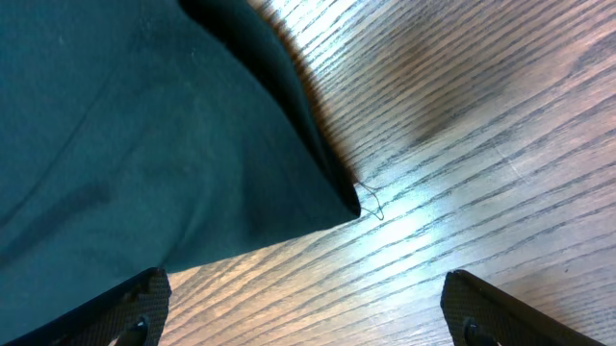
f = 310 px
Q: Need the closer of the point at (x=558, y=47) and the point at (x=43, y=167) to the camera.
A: The point at (x=558, y=47) is closer.
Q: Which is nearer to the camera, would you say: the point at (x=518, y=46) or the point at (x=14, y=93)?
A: It looks like the point at (x=518, y=46) is nearer.
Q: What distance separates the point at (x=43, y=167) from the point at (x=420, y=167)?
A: That's roughly 194 mm.
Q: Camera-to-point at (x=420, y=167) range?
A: Its depth is about 134 mm.
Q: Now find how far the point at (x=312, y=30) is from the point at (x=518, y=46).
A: 73 mm or so.
